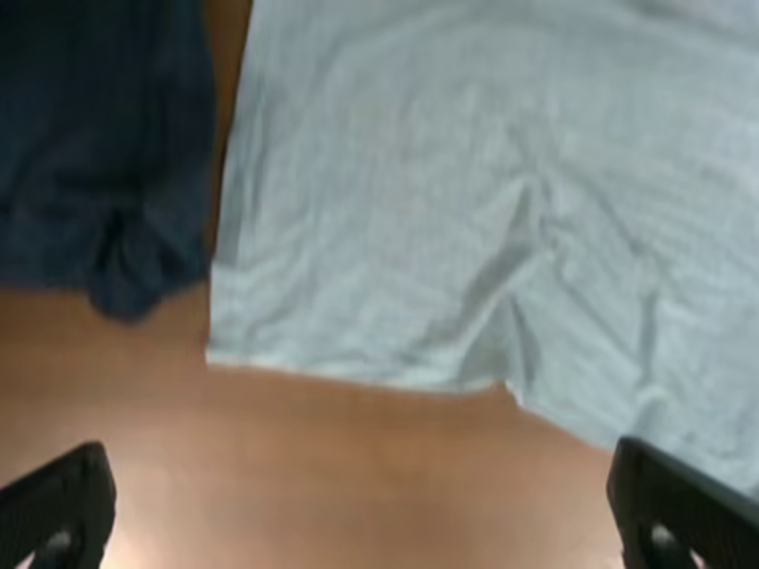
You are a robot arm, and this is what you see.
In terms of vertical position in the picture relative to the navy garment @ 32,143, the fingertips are further down.
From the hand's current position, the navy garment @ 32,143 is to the left.
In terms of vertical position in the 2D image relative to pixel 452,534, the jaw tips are further up.
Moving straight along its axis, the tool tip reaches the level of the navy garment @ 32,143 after 0.25 m.
